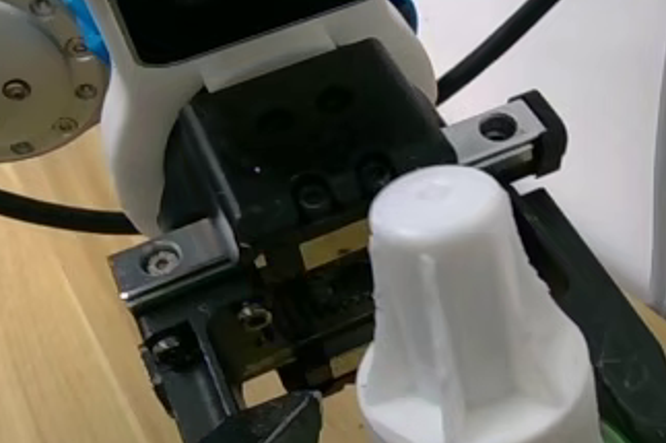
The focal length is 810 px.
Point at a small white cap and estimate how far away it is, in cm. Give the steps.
Position in the image: (477, 382)
Edge pixels: (359, 392), (581, 336)
Span in the image = √((581 - 359)² + (392 - 336)²) = 229 px
True span ≈ 2.6 cm
Distance = focal length × true span / span in the image = 810 × 2.6 / 229 = 9.2 cm
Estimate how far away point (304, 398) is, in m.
0.099
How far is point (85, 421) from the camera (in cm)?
32.0
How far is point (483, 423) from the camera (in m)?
0.085
